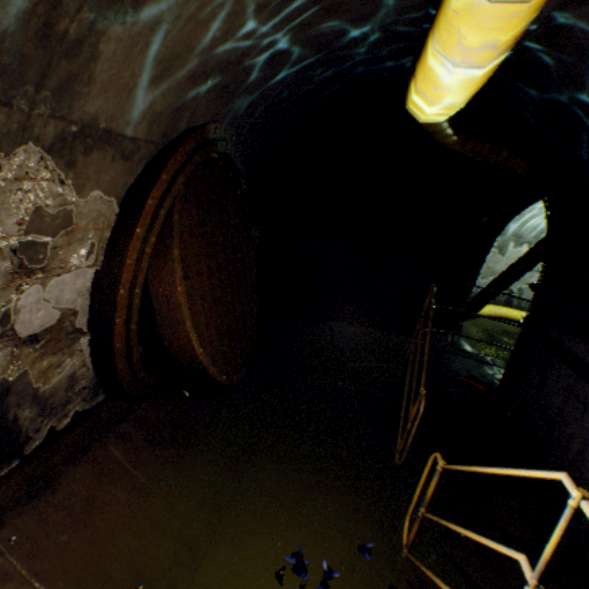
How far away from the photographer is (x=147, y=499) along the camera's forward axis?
3.85 metres

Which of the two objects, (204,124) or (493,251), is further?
(493,251)

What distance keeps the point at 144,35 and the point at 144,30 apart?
0.13 ft

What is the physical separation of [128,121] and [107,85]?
16.7 inches

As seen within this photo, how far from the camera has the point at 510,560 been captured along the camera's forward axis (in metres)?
4.36

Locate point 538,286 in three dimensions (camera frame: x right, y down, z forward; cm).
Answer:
(336, -13, 635)

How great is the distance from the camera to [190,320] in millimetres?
3702

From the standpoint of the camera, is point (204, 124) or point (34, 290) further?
point (204, 124)

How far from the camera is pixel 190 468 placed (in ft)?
14.5

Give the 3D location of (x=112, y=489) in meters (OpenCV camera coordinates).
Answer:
(-1.61, 1.70, 3.70)

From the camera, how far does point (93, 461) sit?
12.3 feet

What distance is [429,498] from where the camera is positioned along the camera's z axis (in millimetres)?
4016

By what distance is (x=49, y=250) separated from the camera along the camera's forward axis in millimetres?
2695

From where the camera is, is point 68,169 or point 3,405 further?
point 3,405

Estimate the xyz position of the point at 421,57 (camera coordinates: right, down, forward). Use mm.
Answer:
(739, -1421, 2611)

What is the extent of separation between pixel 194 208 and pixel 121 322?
4.49 ft

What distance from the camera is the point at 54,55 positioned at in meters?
2.03

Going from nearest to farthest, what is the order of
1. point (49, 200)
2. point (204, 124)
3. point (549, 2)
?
point (49, 200)
point (549, 2)
point (204, 124)

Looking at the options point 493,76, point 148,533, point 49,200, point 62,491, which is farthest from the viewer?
point 493,76

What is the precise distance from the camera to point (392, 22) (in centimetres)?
395

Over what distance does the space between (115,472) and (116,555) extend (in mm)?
749

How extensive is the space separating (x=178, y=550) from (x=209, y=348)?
1.73m

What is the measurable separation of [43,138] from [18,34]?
1.93ft
